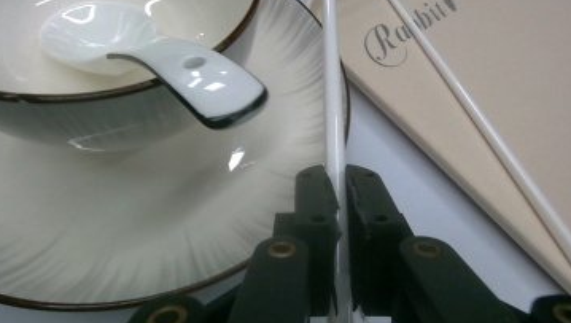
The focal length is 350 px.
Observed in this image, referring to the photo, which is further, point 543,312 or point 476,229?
point 476,229

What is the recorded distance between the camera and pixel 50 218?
13.8 cm

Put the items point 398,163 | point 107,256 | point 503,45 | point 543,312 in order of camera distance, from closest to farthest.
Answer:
1. point 543,312
2. point 107,256
3. point 398,163
4. point 503,45

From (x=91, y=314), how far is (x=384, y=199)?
0.390ft

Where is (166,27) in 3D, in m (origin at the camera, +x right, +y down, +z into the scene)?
(-0.052, -0.059, 0.156)

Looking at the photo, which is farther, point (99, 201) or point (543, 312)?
point (99, 201)

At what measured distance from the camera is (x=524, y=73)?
0.233 m

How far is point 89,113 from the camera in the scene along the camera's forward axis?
0.097 metres

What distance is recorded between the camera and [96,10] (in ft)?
0.510

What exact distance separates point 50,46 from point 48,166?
1.94 inches

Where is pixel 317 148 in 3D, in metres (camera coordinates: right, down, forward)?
(0.015, -0.006, 0.155)

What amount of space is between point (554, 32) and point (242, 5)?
0.262m

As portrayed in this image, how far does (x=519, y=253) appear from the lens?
0.563ft

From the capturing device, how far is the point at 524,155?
0.656 ft

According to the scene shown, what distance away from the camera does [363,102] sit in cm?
20.0

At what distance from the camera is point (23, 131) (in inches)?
4.06

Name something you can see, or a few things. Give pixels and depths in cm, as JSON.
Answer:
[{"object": "white chopstick", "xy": [333, 85], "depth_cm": 11.8}, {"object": "plate", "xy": [124, 221], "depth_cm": 14.1}]

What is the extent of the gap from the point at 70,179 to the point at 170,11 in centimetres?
8.4
